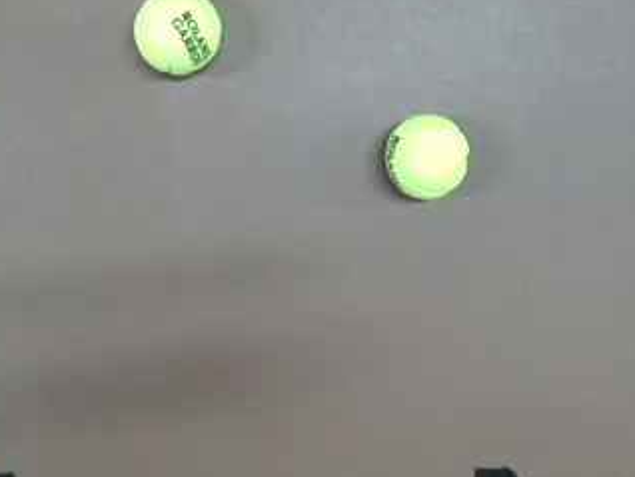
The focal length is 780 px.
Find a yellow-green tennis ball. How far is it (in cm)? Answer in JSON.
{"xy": [176, 24], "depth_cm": 59.3}
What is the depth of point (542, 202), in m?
0.661
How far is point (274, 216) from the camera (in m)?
0.667
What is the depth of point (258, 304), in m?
0.675
